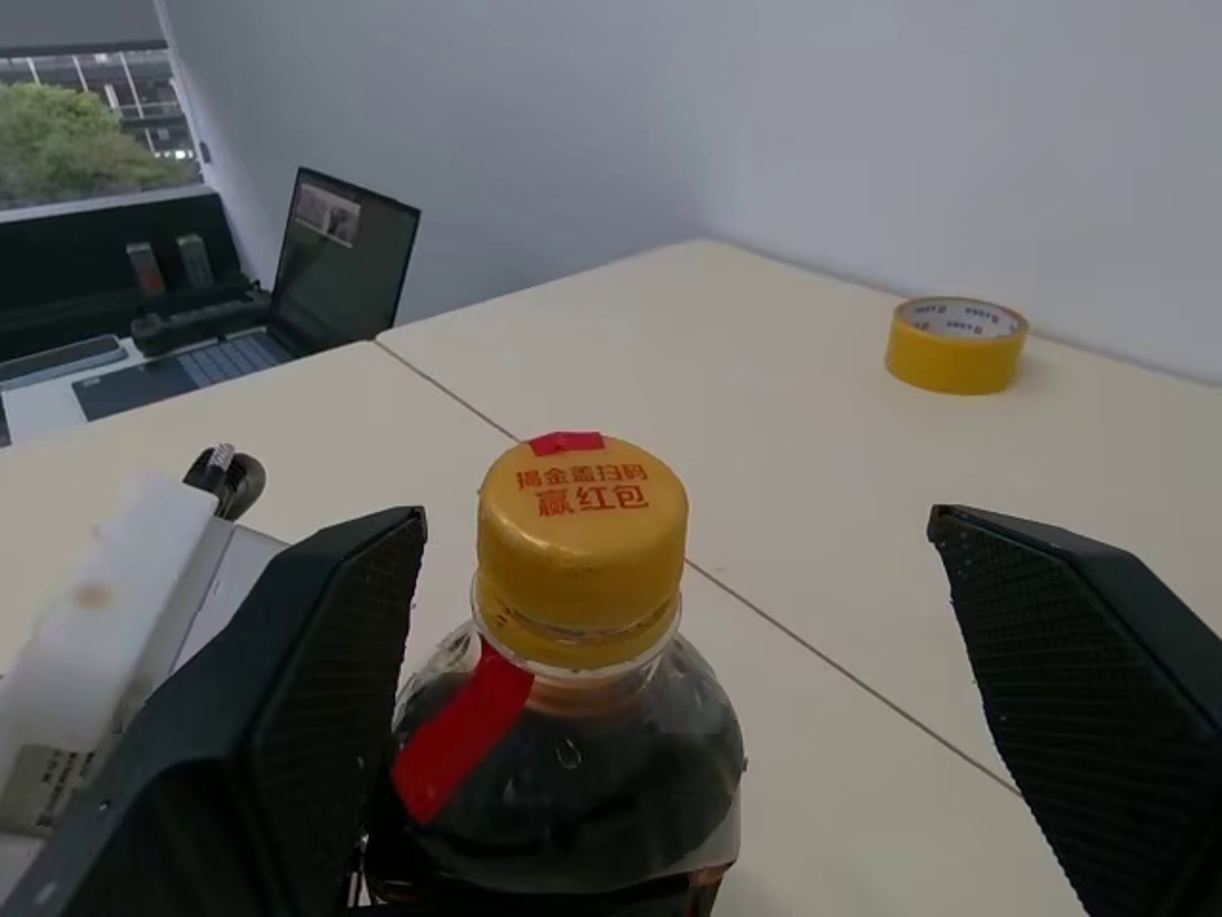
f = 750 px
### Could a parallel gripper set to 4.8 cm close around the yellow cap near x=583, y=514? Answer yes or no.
yes

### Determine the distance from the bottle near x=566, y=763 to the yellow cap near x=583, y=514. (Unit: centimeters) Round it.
3

